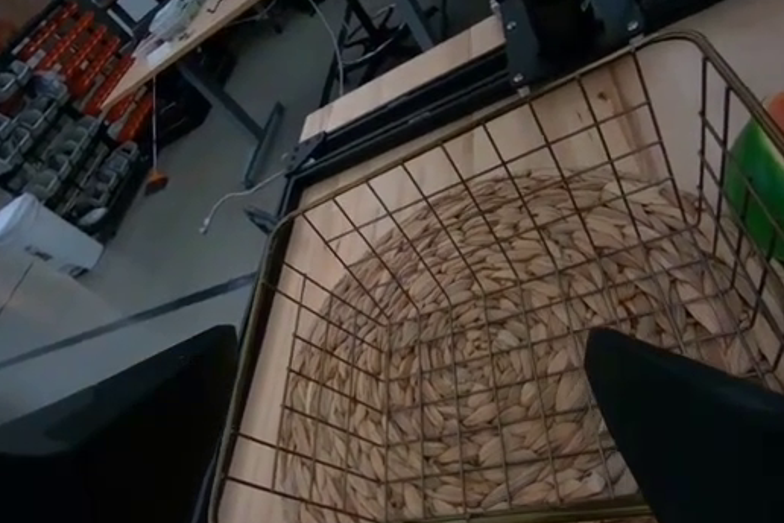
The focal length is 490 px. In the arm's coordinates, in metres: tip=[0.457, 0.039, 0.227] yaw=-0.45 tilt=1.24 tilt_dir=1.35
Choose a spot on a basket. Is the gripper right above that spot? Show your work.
Basket: at (496, 371)
Going straight down, the gripper lands at: (564, 499)
Offset right in the picture ≈ -0.048 m
Offset up in the picture ≈ 0.133 m
Picture right, in the arm's axes = (cos(yaw), sin(yaw)) = (cos(-0.45), sin(-0.45)) = (0.900, -0.435)
Picture up, in the arm's axes = (-sin(yaw), cos(yaw)) = (0.435, 0.900)
Move = offset right × picture right + offset up × picture up = -0.048 × (0.900, -0.435) + 0.133 × (0.435, 0.900) = (0.015, 0.141) m
Target = tip + move = (0.457, 0.039) + (0.015, 0.141) = (0.472, 0.180) m
Length of the move = √(0.015² + 0.141²) = 0.142 m
Lined up (within 0.02 m)? 0.142 ≥ 0.02, so no
